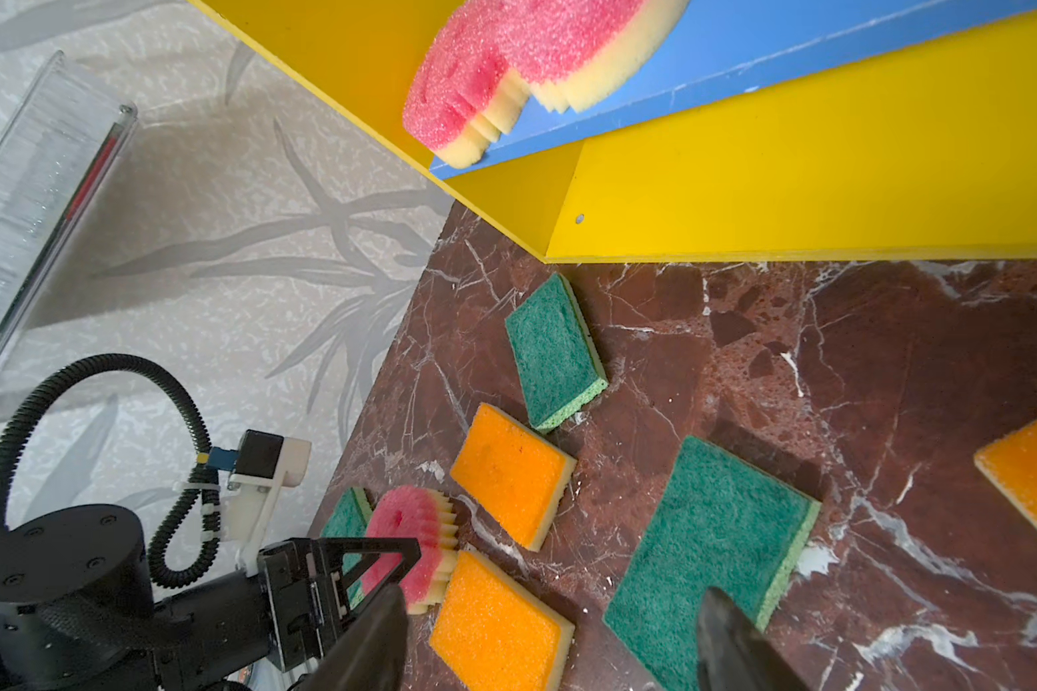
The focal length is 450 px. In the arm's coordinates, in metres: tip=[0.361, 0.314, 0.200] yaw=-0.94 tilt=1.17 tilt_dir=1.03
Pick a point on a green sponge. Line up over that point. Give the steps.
Green sponge: pixel (729, 530)
Going straight down, the gripper lands at: (811, 621)
Offset right in the picture ≈ -0.022 m
Offset up in the picture ≈ 0.039 m
Picture right, in the arm's axes = (cos(yaw), sin(yaw)) = (cos(-0.94), sin(-0.94)) = (0.590, -0.808)
Picture up, in the arm's axes = (-sin(yaw), cos(yaw)) = (0.808, 0.590)
Move = offset right · picture right + offset up · picture up = -0.022 · (0.590, -0.808) + 0.039 · (0.808, 0.590) = (0.019, 0.041) m
Target = tip + move = (0.361, 0.314) + (0.019, 0.041) = (0.380, 0.355) m
Distance to move = √(0.019² + 0.041²) = 0.045 m
Already lined up (within 0.02 m)? 0.045 ≥ 0.02, so no
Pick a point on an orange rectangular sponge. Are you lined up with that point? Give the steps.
Orange rectangular sponge: pixel (497, 638)
Going straight down, the gripper lands at: (811, 621)
Offset right in the picture ≈ -0.199 m
Offset up in the picture ≈ -0.005 m
Picture right, in the arm's axes = (cos(yaw), sin(yaw)) = (cos(-0.94), sin(-0.94)) = (0.590, -0.808)
Picture up, in the arm's axes = (-sin(yaw), cos(yaw)) = (0.808, 0.590)
Move = offset right · picture right + offset up · picture up = -0.199 · (0.590, -0.808) + (-0.005) · (0.808, 0.590) = (-0.121, 0.158) m
Target = tip + move = (0.361, 0.314) + (-0.121, 0.158) = (0.240, 0.472) m
Distance to move = √((-0.121)² + 0.158²) = 0.199 m
Lined up (within 0.02 m)? 0.199 ≥ 0.02, so no
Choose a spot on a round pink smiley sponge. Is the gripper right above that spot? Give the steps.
Round pink smiley sponge: pixel (595, 5)
Going straight down, the gripper lands at: (811, 621)
Offset right in the picture ≈ 0.028 m (measured in the arm's xy plane; from this camera angle, the point appears left of the landing spot)
Offset up in the picture ≈ 0.206 m
Picture right, in the arm's axes = (cos(yaw), sin(yaw)) = (cos(-0.94), sin(-0.94)) = (0.590, -0.808)
Picture up, in the arm's axes = (-sin(yaw), cos(yaw)) = (0.808, 0.590)
Move = offset right · picture right + offset up · picture up = 0.028 · (0.590, -0.808) + 0.206 · (0.808, 0.590) = (0.183, 0.099) m
Target = tip + move = (0.361, 0.314) + (0.183, 0.099) = (0.544, 0.413) m
Distance to move = √(0.183² + 0.099²) = 0.208 m
Lined up (within 0.02 m)? 0.208 ≥ 0.02, so no
